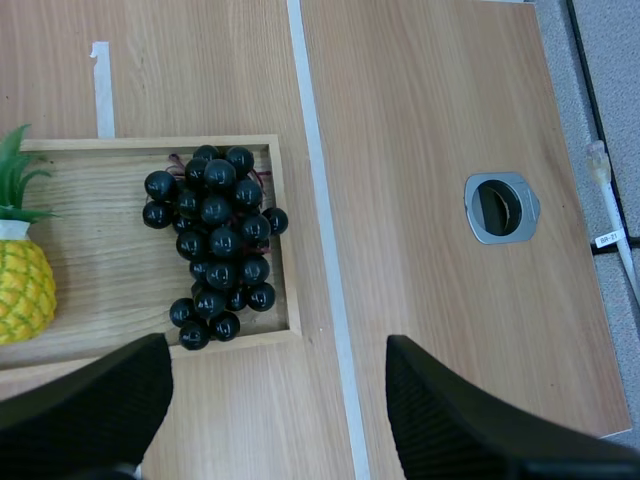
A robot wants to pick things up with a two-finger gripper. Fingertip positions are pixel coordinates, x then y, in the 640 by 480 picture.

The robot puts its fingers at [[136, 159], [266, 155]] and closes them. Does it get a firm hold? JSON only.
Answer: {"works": false, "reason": "slips"}

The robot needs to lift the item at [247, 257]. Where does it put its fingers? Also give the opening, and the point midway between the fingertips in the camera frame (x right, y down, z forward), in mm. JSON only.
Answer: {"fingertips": [[172, 262], [278, 244]], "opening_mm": 75, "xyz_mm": [-68, 6, 276]}

